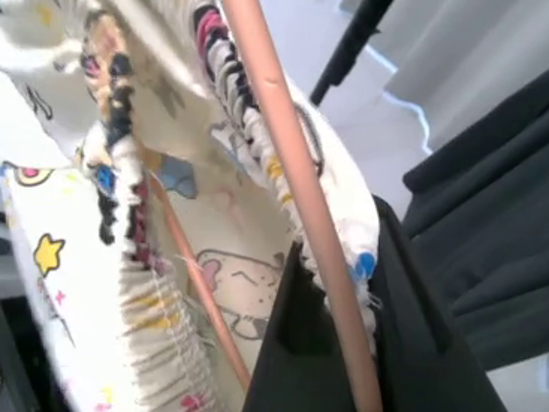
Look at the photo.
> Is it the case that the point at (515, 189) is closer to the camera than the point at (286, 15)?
Yes.
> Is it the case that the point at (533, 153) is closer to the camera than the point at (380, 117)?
Yes.
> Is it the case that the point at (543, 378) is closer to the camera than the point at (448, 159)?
No.
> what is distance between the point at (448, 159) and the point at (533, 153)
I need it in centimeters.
24
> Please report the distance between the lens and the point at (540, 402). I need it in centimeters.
127
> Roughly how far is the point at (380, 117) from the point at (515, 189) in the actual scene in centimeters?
100
